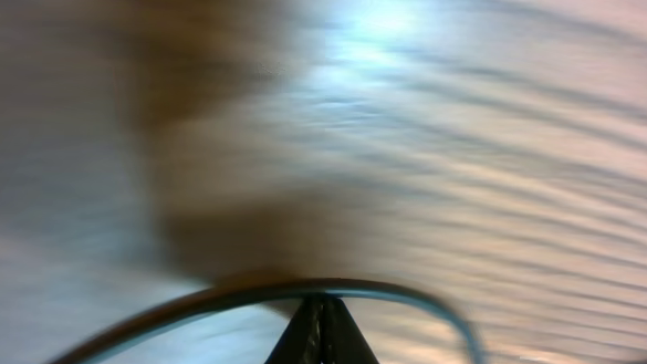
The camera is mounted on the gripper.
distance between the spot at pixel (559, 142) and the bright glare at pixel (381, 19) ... 58mm
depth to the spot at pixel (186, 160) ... 74mm
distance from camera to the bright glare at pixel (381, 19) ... 71mm
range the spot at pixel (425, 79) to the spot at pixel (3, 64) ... 78mm
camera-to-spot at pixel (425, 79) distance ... 77mm
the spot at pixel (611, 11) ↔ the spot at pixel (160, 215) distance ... 110mm
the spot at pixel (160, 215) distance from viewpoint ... 77mm
